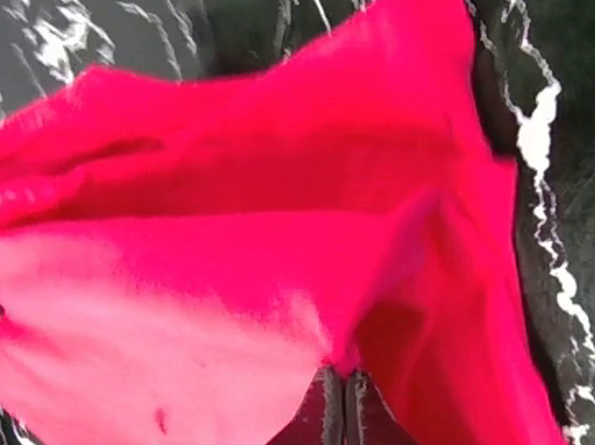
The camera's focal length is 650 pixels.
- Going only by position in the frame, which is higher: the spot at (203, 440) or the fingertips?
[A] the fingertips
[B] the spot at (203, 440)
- A
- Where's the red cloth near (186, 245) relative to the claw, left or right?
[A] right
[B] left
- B
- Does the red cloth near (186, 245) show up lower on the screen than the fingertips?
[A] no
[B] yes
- A
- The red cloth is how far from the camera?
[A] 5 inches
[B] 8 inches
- B
